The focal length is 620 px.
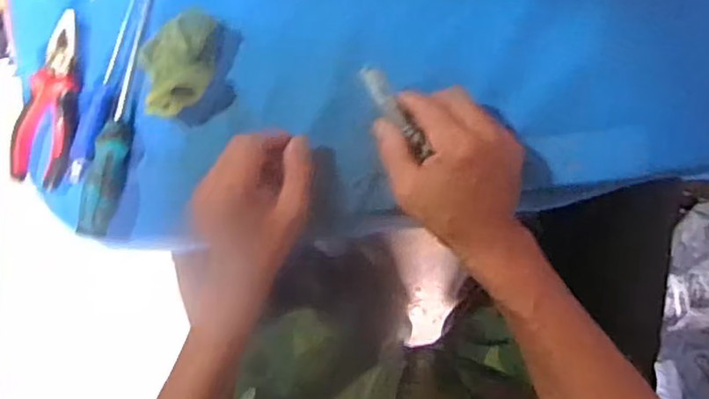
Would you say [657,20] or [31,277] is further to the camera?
[31,277]

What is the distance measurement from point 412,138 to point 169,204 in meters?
0.227

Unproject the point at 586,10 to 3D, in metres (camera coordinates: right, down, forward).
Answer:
(0.188, -0.153, 0.500)

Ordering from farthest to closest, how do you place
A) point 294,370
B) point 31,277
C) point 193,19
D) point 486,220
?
point 31,277
point 294,370
point 193,19
point 486,220

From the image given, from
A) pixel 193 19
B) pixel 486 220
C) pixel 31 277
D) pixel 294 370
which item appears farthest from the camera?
pixel 31 277

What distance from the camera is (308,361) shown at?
2.165ft

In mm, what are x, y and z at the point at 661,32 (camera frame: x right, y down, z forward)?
(246, -134, 494)

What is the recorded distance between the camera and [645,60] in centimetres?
49.5

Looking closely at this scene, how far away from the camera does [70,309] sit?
1.531m

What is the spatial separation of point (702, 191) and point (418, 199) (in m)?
0.798

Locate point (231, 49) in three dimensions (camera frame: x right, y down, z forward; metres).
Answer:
(-0.109, -0.133, 0.546)

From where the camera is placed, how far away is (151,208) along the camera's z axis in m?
0.552

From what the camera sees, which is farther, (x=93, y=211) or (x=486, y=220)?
(x=93, y=211)

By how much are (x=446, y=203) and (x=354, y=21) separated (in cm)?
18.4

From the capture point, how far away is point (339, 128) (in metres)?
0.517

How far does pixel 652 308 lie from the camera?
2.091ft

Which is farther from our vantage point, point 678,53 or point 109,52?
point 109,52

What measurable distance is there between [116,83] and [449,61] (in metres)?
0.295

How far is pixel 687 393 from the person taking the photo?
1001mm

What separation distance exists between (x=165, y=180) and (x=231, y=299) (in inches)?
5.29

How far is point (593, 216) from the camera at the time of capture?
2.169ft

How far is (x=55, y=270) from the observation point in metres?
1.509

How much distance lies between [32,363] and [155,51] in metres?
1.261
